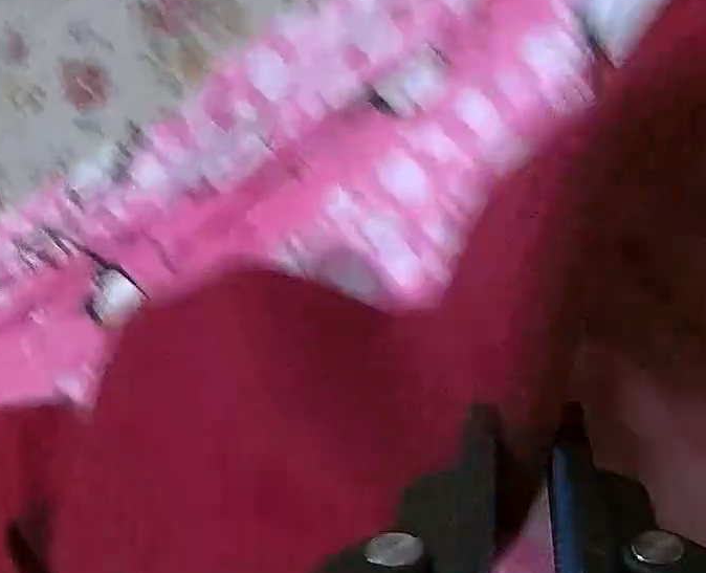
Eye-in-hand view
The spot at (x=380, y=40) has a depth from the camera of 10.1 in.
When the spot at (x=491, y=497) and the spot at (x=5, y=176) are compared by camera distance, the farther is the spot at (x=5, y=176).
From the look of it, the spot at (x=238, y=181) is 11.4 in from the camera.
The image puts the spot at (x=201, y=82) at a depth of 11.7 in.
